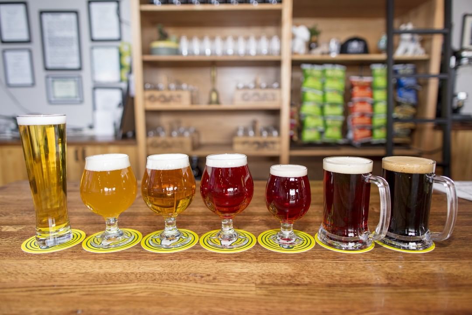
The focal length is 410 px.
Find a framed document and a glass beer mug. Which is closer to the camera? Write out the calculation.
Framed document: at (60, 40), depth ≈ 232.5 cm
Glass beer mug: at (351, 203), depth ≈ 65.9 cm
Depths: 65.9 < 232.5
Answer: glass beer mug
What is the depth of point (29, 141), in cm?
65.6
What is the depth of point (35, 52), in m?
2.35
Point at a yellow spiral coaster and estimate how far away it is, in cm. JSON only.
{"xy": [67, 244], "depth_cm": 67.6}
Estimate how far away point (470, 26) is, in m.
2.24
